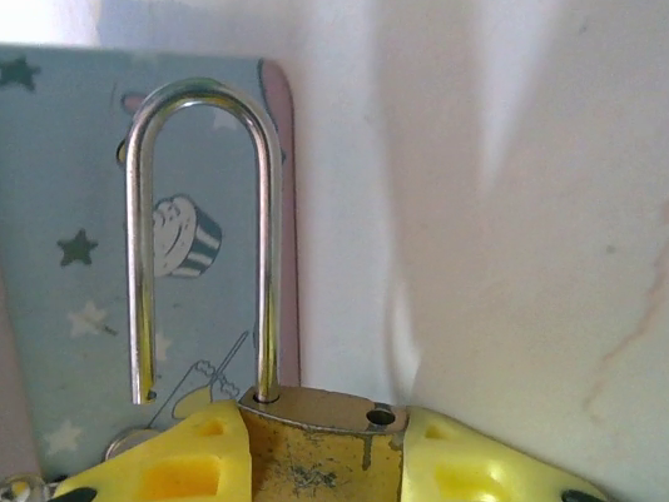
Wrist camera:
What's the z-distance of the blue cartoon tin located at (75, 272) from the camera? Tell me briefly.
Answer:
Somewhere near 9.7 cm.
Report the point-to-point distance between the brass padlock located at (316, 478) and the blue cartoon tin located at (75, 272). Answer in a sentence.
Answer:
I get 6.1 cm.
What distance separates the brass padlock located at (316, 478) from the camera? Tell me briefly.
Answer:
7.8 cm.
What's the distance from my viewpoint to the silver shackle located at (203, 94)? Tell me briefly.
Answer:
About 7.8 cm from the camera.
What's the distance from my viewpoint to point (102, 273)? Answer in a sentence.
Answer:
The camera is 9.9 cm from point (102, 273).
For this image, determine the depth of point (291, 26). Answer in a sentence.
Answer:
That's 10.1 cm.
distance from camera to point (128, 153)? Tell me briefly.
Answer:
Looks like 8.0 cm.
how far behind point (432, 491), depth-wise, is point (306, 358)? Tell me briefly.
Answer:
Close to 5.4 cm.
